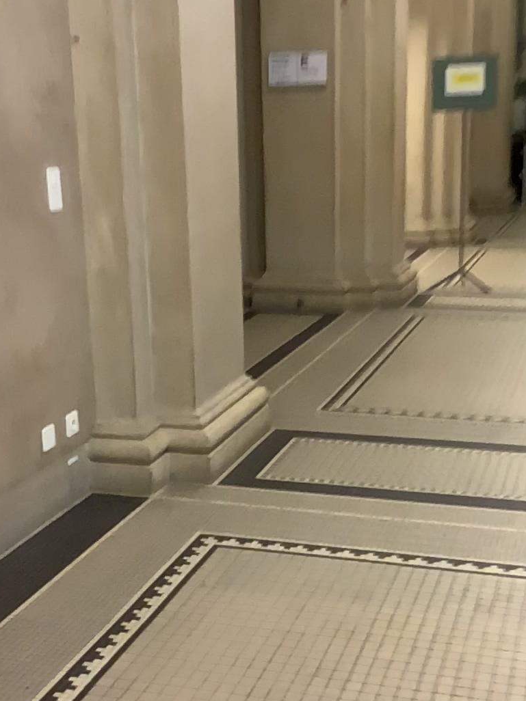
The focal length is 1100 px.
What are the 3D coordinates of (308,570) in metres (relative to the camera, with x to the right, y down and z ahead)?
(0.14, 0.69, 3.43)

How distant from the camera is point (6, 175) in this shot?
3613 millimetres

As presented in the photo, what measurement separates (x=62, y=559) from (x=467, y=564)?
130cm

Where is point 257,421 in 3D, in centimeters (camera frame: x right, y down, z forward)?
(-2, 32, 488)

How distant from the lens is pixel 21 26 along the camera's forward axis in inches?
144

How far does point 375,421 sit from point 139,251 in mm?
1381

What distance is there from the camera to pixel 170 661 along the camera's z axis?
286 cm

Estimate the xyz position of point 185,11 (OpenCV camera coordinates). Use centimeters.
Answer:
(-29, -129, 422)

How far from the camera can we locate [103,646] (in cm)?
295

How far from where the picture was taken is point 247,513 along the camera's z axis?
12.8 ft

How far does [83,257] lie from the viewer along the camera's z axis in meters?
4.12

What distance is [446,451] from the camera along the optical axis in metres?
4.48

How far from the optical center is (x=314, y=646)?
292cm

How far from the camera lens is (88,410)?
13.9 feet
